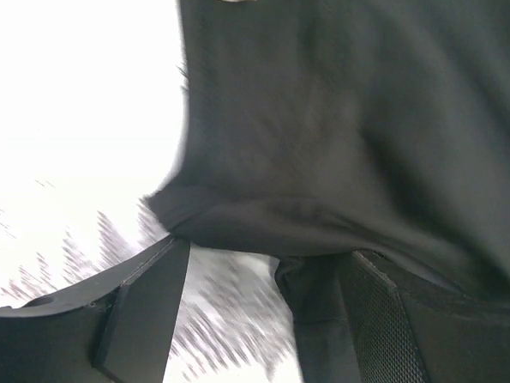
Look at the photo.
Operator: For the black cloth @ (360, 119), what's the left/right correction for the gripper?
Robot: 42 millimeters to the right.
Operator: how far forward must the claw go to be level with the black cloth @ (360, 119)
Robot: 32 millimeters.
